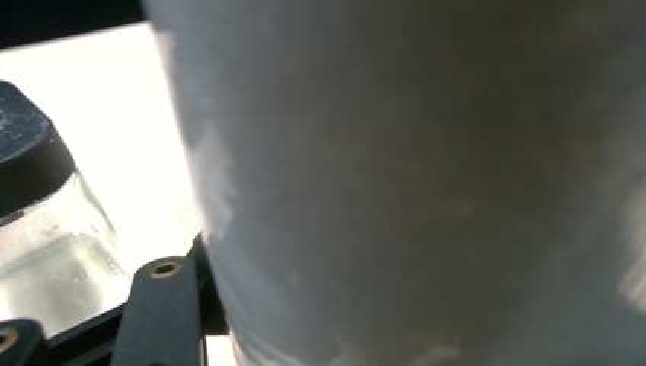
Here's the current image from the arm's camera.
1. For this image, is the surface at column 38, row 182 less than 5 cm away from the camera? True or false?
false
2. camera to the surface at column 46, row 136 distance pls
~9.5 cm
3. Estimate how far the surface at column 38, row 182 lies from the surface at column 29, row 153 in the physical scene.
~0.8 cm
